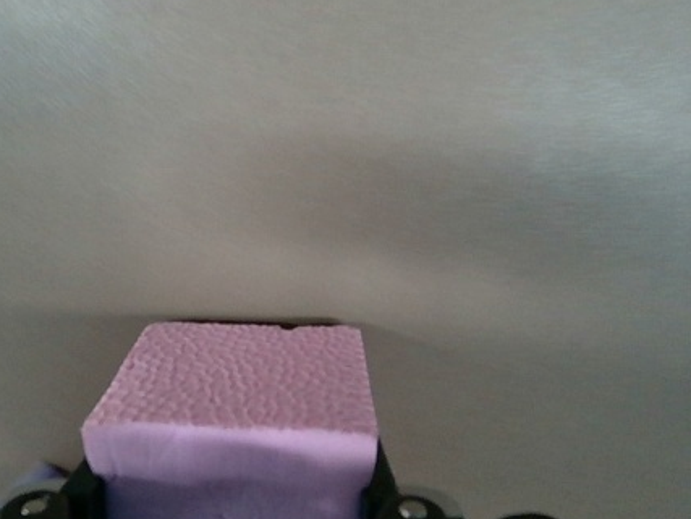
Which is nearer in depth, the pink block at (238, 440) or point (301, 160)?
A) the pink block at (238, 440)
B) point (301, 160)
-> A
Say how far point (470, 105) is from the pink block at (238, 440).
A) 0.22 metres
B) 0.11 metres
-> B
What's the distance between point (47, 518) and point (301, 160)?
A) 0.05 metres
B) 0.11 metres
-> B
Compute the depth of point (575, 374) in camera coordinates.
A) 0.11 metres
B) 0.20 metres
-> B
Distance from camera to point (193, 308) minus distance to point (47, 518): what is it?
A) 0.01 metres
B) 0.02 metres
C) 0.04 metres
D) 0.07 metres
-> D
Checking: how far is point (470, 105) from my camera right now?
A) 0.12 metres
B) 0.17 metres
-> B
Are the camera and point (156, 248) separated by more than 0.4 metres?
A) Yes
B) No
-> B
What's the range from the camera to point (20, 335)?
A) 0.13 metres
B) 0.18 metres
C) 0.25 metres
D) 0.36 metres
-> B
